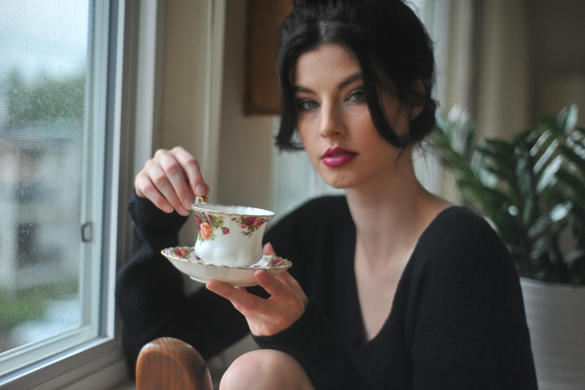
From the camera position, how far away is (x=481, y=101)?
298 centimetres

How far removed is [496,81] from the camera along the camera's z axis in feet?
9.52

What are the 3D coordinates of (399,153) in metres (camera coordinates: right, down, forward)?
(0.21, -0.08, 0.90)

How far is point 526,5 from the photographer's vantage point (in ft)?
10.2

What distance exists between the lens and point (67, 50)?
0.76 meters

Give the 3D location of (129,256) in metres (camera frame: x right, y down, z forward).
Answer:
(-0.32, 0.12, 0.90)

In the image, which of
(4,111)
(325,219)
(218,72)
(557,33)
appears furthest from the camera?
(557,33)

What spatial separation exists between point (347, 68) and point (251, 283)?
424 mm

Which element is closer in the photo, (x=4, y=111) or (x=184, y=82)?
(x=4, y=111)

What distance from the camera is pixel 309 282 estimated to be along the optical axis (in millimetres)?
1124

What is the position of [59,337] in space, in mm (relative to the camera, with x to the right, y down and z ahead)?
(-387, 237, 770)

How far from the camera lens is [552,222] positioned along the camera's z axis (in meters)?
1.31

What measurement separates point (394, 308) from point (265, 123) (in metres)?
0.65

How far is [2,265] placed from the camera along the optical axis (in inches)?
25.4

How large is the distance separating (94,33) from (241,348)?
2.58ft

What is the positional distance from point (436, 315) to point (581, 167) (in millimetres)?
723

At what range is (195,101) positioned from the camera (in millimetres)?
962

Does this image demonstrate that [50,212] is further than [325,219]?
No

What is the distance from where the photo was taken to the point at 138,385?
0.55m

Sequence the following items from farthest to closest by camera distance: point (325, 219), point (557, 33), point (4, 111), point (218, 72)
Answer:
point (557, 33)
point (325, 219)
point (218, 72)
point (4, 111)

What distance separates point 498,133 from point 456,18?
770 millimetres

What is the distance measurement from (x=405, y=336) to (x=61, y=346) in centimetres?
60

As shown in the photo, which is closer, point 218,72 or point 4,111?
point 4,111
